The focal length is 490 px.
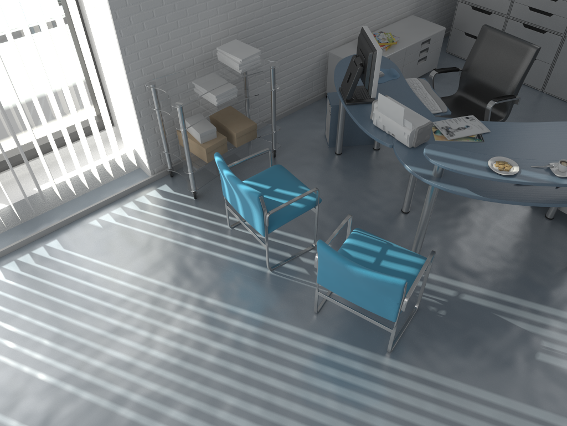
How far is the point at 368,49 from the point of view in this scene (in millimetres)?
3089

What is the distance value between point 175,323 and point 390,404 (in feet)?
4.36

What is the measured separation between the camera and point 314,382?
2.72 metres

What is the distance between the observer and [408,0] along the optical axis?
499 centimetres

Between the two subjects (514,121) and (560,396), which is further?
(514,121)

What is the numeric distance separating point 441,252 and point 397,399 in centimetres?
115

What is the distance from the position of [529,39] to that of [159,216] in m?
3.88

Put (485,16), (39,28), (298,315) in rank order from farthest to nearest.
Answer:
1. (485,16)
2. (39,28)
3. (298,315)

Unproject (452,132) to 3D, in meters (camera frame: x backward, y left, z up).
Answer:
(-3.09, -1.06, 0.50)

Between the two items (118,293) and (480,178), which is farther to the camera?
(118,293)

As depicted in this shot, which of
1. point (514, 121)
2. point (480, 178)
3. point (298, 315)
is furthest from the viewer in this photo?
point (514, 121)

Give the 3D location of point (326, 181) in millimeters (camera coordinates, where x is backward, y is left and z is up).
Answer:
(-3934, -344, 251)

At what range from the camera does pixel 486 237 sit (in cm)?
349

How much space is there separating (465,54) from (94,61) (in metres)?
3.84

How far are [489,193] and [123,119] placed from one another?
2493mm

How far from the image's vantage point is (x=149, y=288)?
3180 mm

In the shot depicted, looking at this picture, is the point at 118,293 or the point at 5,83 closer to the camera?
the point at 118,293

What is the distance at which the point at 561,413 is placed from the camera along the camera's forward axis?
259 centimetres

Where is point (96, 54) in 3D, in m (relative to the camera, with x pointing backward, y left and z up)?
(-3.59, 1.37, 1.16)

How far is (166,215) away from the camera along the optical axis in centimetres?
367

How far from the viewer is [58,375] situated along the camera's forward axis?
9.02 feet

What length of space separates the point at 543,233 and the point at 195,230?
8.20ft

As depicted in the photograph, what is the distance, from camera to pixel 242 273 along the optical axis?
10.7ft
